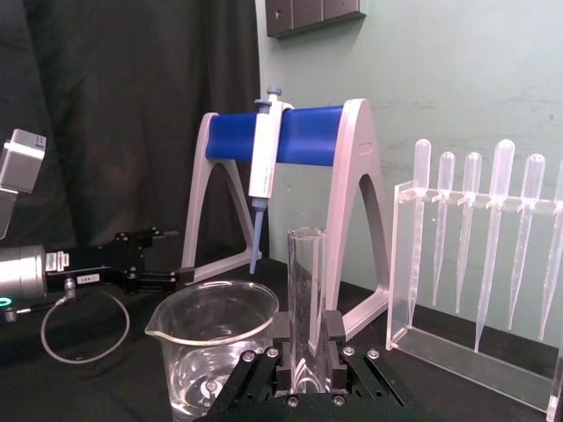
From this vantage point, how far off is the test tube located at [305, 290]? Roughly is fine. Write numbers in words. fourteen centimetres
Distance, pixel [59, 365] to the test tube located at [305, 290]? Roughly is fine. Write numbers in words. thirty-nine centimetres
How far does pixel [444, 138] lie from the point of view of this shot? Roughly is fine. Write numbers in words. sixty-nine centimetres
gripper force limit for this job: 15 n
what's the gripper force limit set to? the gripper force limit is 15 n.
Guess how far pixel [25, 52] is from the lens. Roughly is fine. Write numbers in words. sixty-three centimetres
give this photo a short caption robot gripper at a lab bench with glassware and pipettes
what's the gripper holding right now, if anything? it has a clear glass cylinder, like a tube, between its fingers.
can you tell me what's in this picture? a robot gripper is at a black-covered lab bench with a glass beaker, a pipette hanging on a blue and white stand, a clear rack of plastic droppers, and another robot arm on the left.
